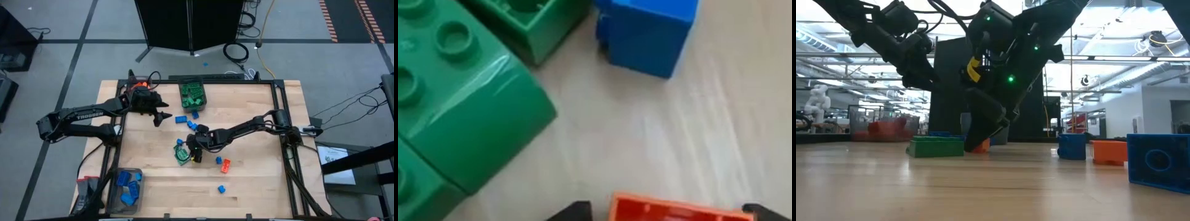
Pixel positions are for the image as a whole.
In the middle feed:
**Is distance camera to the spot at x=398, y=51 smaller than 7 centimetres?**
No

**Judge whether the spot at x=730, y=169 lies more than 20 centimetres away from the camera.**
No

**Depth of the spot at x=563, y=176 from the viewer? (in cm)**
About 11.0 centimetres

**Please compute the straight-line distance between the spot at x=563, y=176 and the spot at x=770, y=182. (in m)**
About 0.056 metres

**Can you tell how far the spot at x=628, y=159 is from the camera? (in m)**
About 0.111 metres

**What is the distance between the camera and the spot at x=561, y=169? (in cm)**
About 11.0 centimetres

